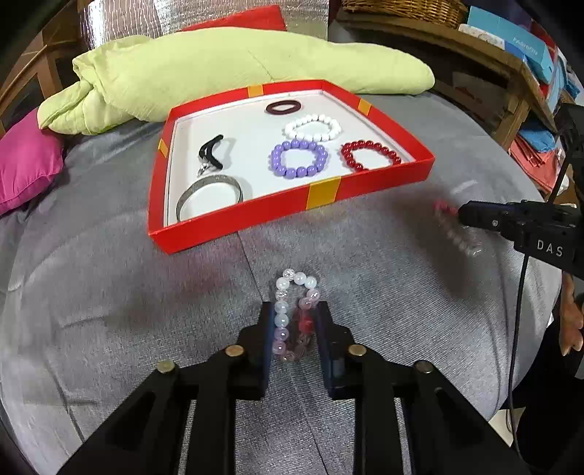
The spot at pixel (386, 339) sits 12.3 centimetres from the camera.
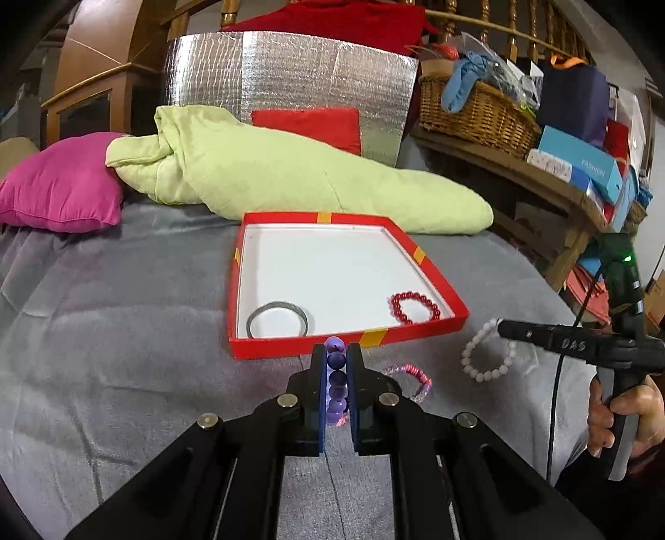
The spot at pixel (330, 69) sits 72.7 centimetres from the camera.
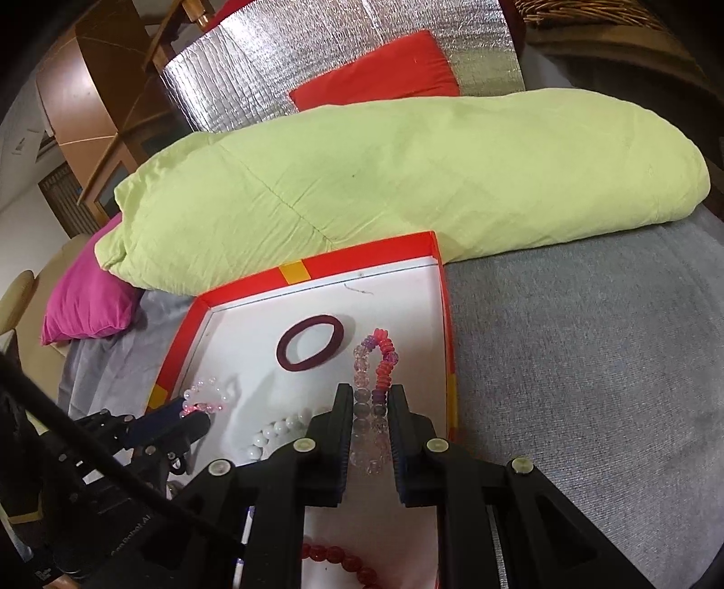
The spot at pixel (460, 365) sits 15.5 centimetres from the camera.
